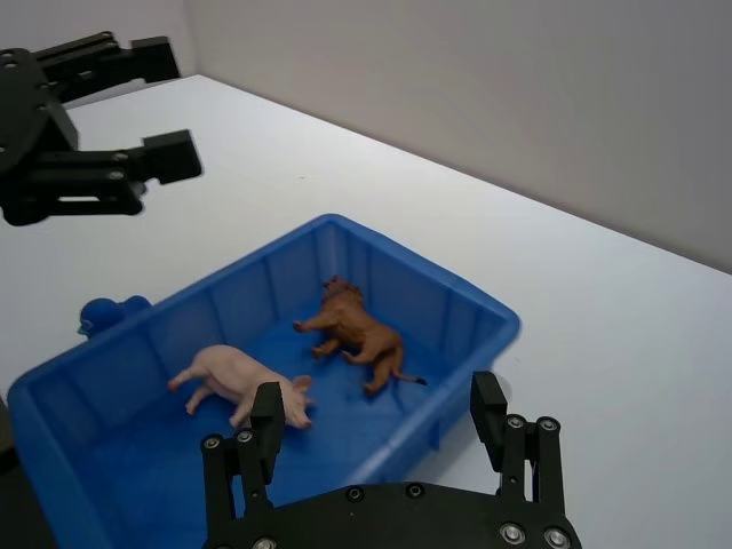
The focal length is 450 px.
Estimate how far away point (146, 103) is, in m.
0.741
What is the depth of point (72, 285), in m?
0.408
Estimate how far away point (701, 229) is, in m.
0.421
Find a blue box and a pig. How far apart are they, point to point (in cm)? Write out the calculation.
Blue box: at (108, 443), depth: about 28.7 cm
Pig: at (230, 372), depth: about 29.4 cm
Offset in the image plane: about 8.9 cm
Depth offset = 29.4 - 28.7 = 0.7 cm
Distance = sqrt(offset in the image plane^2 + depth offset^2) = sqrt(8.9^2 + 0.7^2) = 8.9 cm
